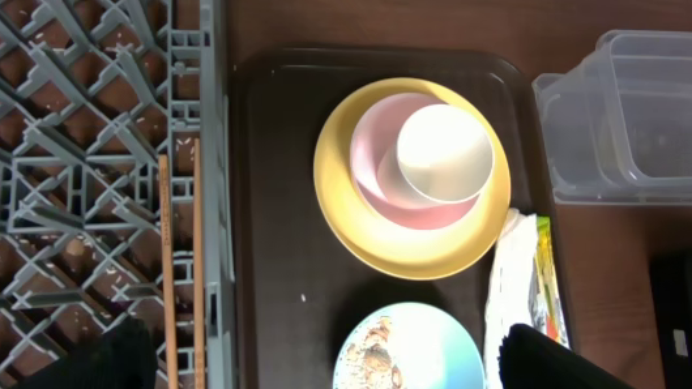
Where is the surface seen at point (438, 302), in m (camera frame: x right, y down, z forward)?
(0.081, 0.096, 0.381)

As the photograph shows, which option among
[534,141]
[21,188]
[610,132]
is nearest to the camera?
[21,188]

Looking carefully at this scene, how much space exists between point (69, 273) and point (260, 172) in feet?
0.553

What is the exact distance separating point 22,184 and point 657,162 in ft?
1.986

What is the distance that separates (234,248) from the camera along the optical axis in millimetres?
347

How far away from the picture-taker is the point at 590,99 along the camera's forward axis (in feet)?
1.208

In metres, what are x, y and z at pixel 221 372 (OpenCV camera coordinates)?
(-0.073, 0.104, 0.245)

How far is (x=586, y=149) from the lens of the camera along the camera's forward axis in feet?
1.248

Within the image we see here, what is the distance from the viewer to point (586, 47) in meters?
0.485

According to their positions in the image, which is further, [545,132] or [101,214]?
[545,132]

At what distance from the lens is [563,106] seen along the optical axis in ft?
1.344

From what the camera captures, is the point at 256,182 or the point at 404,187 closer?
the point at 404,187

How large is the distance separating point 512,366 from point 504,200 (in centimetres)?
32.0

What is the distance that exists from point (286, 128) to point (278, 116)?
1.3 centimetres

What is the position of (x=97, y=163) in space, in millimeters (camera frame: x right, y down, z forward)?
(-199, -25, 330)

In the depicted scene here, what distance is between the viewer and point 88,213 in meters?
0.319

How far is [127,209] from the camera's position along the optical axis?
0.316 metres

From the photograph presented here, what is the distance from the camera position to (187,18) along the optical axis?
14.83 inches

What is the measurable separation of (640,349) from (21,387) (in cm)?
50.4

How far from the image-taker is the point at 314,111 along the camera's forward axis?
39.2 centimetres

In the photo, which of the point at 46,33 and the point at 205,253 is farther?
the point at 46,33

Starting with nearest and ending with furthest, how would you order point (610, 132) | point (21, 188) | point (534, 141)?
1. point (21, 188)
2. point (610, 132)
3. point (534, 141)

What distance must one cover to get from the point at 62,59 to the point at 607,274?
21.27 inches
